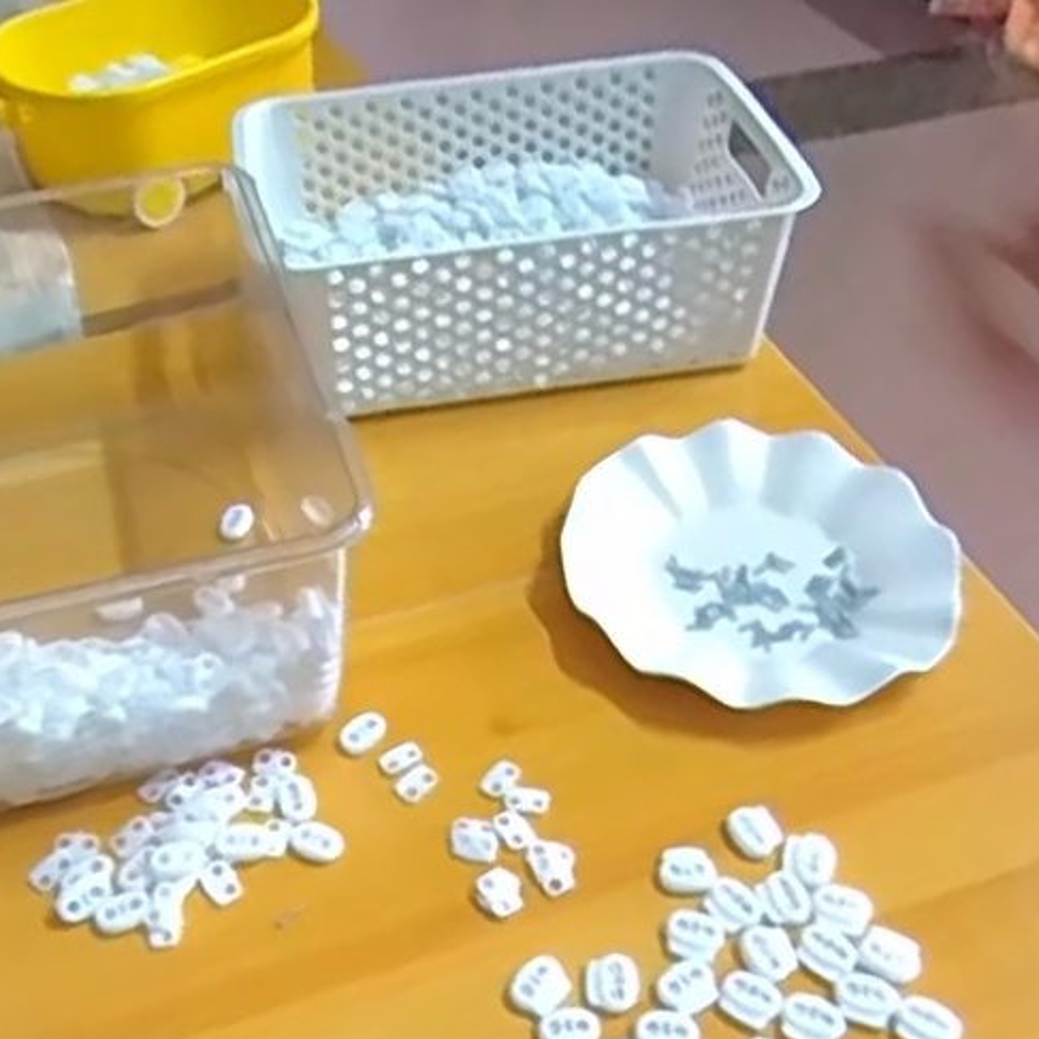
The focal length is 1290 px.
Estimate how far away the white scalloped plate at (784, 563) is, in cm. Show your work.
Edges: (561, 563), (962, 563)
Physical size: about 19.8 cm
Apparent size = 962 - 561 = 401 px
Distance = focal length * physical size / apparent size = 1290 * 19.8 / 401 = 63.7 cm
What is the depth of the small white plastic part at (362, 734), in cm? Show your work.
Edges: (341, 750), (385, 717)
Physical size: about 2.5 cm
Apparent size = sqrt((385 - 341)^2 + (750 - 717)^2) = 55 px
Distance = focal length * physical size / apparent size = 1290 * 2.5 / 55 = 58.6 cm
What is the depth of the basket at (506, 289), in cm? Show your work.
Edges: (285, 261), (821, 192)
Physical size: about 32.8 cm
Apparent size = sqrt((821 - 285)^2 + (261 - 192)^2) = 540 px
Distance = focal length * physical size / apparent size = 1290 * 32.8 / 540 = 78.4 cm
